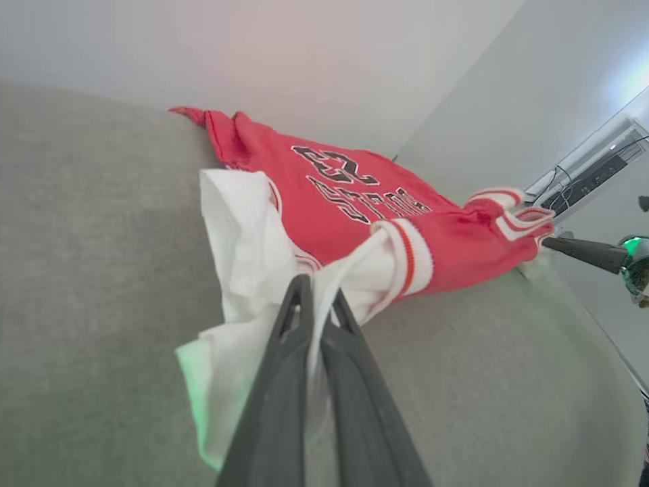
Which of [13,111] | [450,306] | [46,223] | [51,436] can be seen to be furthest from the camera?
[450,306]

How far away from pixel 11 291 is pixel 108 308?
0.042 meters

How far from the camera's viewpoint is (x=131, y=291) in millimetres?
173

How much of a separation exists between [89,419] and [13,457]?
1.03 inches

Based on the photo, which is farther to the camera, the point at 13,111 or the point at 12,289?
the point at 13,111

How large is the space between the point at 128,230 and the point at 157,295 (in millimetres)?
49

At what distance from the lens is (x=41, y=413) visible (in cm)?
12.5

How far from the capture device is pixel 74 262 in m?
0.169

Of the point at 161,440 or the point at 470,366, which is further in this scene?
the point at 470,366

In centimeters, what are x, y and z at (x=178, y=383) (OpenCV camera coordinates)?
(-7.0, 6.6, 15.7)

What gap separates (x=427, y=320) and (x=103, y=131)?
11.98 inches

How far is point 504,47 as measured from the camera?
1.884 ft

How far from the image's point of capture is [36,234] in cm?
16.8

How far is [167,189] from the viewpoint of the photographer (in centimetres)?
23.5

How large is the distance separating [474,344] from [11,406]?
0.310 metres

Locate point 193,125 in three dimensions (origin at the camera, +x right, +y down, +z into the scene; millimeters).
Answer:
(-127, -114, 312)

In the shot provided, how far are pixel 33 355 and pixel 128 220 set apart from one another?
91mm

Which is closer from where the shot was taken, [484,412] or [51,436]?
[51,436]

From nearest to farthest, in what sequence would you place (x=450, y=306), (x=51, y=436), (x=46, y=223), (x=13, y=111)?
(x=51, y=436), (x=46, y=223), (x=13, y=111), (x=450, y=306)

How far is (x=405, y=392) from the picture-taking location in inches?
8.89

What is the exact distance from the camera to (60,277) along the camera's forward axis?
6.30 inches

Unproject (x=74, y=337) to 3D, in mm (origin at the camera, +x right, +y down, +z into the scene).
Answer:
(-114, 43, 147)

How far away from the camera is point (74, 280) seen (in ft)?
0.534
